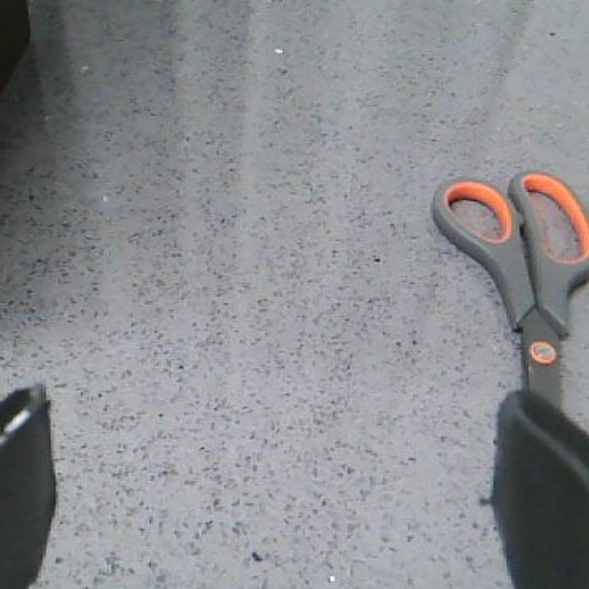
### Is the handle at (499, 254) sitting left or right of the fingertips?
Right

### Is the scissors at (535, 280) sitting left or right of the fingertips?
Right

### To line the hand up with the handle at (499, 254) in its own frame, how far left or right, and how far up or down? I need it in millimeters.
103 millimeters to the right / 68 millimeters down

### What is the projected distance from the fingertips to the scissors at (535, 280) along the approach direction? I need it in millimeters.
~226 millimeters

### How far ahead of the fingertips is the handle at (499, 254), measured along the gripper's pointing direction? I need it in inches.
~9.4 inches

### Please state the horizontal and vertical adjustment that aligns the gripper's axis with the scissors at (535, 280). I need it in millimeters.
117 millimeters to the right / 76 millimeters down

